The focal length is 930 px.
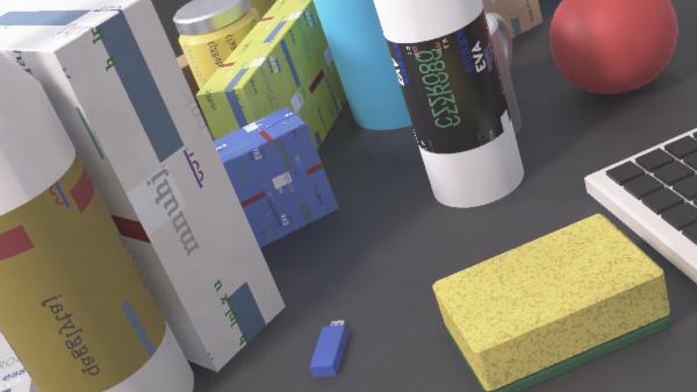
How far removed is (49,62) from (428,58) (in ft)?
0.694

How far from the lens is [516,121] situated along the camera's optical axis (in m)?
0.641

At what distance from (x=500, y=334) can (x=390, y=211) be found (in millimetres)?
198

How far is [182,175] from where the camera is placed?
1.589ft

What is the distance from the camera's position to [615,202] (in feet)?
1.700

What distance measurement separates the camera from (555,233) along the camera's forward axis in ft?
1.554

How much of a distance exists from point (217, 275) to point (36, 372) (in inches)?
4.22

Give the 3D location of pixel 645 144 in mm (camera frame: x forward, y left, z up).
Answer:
(581, -185, 32)

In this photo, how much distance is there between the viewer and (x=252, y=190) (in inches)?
23.65

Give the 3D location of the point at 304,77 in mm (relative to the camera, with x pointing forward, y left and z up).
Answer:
(708, 33, 90)

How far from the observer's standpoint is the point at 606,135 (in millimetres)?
605

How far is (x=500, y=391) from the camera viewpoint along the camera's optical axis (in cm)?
43.2

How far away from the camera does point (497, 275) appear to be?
45.9 centimetres
